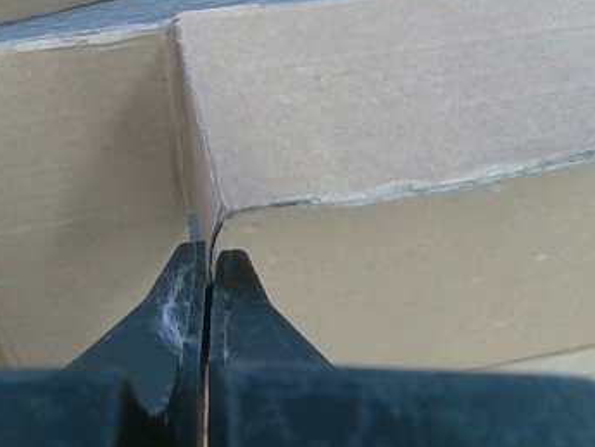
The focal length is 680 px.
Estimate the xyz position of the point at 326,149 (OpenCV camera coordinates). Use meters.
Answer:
(0.005, -0.014, 0.124)

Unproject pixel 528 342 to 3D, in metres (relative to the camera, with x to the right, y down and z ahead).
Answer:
(0.091, 0.047, 0.284)

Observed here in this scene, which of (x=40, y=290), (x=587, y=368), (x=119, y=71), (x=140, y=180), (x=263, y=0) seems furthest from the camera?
(x=263, y=0)

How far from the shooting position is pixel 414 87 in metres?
0.134

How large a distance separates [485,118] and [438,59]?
17 millimetres

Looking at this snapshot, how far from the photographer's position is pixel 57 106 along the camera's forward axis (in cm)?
15.2

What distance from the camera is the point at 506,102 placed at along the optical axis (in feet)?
0.435

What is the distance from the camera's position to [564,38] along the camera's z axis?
0.470 feet

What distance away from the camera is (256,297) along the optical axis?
11.4cm

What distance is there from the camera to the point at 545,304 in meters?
0.264

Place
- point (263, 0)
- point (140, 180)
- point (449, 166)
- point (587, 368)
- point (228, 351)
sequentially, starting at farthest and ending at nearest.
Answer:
1. point (263, 0)
2. point (587, 368)
3. point (140, 180)
4. point (449, 166)
5. point (228, 351)

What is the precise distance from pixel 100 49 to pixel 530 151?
0.090 metres

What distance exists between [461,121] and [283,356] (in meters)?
0.063

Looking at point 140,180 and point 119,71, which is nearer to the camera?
point 119,71

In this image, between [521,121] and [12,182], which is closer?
[521,121]

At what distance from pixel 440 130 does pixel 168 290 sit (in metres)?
0.058

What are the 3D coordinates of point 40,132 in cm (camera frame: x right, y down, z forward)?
(-6.2, -2.2, 15.7)

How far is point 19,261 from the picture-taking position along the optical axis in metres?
0.188

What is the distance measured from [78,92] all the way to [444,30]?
82mm

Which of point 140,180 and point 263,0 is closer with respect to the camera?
point 140,180

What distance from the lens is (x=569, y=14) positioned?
0.148 m

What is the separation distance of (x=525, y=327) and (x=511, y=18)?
0.157 metres

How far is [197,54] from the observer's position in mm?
135
